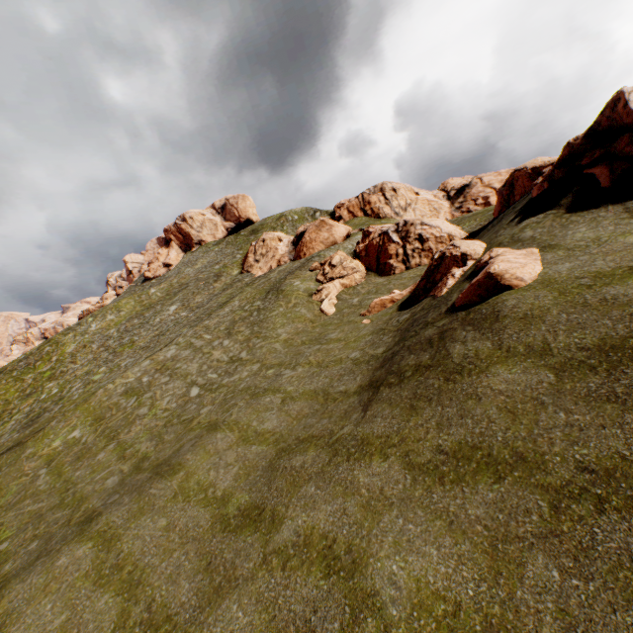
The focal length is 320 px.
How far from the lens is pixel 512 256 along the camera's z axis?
13453 millimetres

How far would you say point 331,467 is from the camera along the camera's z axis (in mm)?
10055

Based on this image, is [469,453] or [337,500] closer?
[469,453]

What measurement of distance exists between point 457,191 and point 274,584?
70.1 m

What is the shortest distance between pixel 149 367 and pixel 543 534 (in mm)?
31580

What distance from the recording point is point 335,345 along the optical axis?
21.5m

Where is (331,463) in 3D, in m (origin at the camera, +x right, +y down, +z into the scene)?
(0.50, 4.75, 10.23)

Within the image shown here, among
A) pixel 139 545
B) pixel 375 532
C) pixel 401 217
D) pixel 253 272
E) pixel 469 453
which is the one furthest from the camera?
pixel 401 217

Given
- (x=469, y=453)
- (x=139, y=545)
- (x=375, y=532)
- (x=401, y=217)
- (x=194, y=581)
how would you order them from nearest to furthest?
1. (x=375, y=532)
2. (x=469, y=453)
3. (x=194, y=581)
4. (x=139, y=545)
5. (x=401, y=217)

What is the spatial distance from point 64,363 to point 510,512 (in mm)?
58191

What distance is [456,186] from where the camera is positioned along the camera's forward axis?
63.4m

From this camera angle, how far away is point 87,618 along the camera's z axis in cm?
891

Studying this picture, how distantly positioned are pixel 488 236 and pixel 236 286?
3780 centimetres

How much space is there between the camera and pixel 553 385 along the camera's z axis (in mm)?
8219

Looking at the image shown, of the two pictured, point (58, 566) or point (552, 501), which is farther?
point (58, 566)

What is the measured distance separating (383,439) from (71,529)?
13.9 meters

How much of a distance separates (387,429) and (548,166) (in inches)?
1018

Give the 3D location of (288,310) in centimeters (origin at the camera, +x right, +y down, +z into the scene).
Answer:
(-276, -63, 3103)

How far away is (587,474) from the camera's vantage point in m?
6.35

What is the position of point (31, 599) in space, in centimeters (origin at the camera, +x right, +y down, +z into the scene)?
(-899, 893, 998)

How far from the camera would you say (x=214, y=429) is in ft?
54.3

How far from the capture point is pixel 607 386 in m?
7.45

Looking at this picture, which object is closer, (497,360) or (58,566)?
(497,360)
